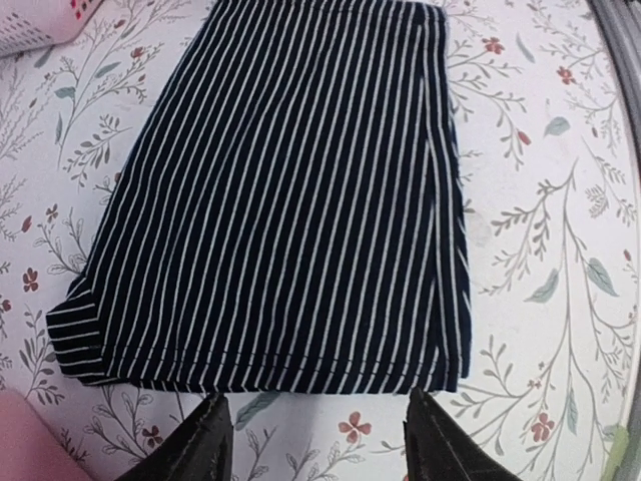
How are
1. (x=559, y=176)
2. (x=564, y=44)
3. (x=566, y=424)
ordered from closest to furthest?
(x=566, y=424) → (x=559, y=176) → (x=564, y=44)

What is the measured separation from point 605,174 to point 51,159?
0.38 m

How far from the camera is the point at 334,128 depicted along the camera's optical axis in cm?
17.2

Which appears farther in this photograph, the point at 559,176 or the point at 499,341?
the point at 559,176

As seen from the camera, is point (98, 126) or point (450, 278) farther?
point (98, 126)

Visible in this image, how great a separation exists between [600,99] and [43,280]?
1.336 feet

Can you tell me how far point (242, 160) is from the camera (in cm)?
16.8

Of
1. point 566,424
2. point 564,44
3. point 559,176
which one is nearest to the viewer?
point 566,424

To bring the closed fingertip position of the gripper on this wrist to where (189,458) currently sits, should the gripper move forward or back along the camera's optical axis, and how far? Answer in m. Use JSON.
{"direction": "back", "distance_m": 0.033}

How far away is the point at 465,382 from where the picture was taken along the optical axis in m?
0.14

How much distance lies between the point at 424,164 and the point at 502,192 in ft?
0.16

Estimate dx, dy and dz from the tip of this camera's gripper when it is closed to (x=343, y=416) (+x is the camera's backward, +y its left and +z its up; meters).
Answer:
(-0.050, -0.011, -0.032)

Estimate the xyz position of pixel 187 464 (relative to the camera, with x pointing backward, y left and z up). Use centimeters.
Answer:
(-5.9, 2.8, -5.0)

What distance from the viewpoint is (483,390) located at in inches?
5.65

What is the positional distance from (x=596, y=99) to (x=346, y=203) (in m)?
0.22

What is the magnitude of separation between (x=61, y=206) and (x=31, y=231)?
31 millimetres

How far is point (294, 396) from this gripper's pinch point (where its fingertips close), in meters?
0.06

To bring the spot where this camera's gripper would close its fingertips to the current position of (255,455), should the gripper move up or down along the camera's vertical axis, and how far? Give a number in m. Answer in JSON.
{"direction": "down", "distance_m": 0.054}

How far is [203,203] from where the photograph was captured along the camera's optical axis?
0.16m

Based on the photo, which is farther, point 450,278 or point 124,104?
point 124,104

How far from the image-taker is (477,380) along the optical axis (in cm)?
14.5

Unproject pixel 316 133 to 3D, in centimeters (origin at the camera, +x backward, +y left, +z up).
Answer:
(-17.1, 0.0, 5.3)

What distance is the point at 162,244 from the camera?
0.513 ft

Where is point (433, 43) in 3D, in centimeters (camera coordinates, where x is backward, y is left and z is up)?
(-18.2, -7.2, 12.0)

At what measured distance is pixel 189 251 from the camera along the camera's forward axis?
0.16 metres

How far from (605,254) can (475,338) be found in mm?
106

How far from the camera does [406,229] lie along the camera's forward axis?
15.7 cm
